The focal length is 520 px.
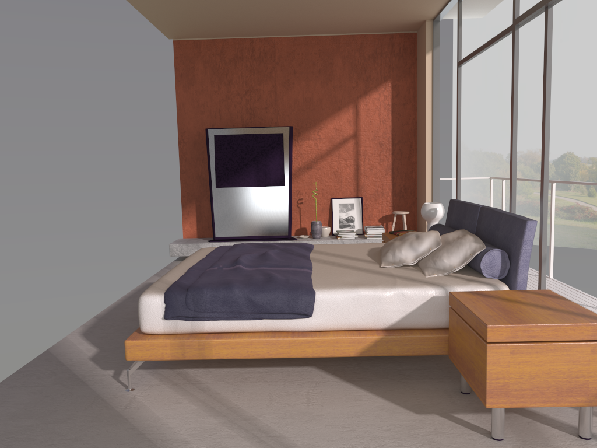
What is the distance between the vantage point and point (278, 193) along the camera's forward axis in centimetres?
720

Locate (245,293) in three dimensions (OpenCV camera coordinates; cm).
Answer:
(-31, 40, 301)

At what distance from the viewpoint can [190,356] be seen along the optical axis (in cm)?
302

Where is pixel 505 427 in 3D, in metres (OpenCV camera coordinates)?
(1.01, 0.99, 2.51)

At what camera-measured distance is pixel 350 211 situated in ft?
25.0

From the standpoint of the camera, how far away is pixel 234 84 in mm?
7485

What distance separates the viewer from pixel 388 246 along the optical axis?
394 centimetres

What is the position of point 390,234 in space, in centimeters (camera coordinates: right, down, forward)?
(96, 11, 540)

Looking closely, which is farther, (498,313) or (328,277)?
(328,277)

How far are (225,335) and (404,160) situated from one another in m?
5.17

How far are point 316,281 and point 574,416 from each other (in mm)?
1555

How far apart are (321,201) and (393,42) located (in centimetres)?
249

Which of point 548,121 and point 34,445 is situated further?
point 548,121

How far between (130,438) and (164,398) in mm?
444

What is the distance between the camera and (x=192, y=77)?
7.49 m

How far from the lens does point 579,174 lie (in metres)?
21.0

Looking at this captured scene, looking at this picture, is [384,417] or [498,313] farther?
[384,417]

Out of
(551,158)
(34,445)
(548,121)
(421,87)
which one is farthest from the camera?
(551,158)

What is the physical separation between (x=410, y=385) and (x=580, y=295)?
2.49 m

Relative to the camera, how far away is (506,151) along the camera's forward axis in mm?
22737

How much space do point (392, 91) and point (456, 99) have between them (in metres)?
18.0

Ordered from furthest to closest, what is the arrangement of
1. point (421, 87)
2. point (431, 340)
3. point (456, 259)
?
point (421, 87)
point (456, 259)
point (431, 340)

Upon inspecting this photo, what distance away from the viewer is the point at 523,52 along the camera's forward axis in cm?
2189
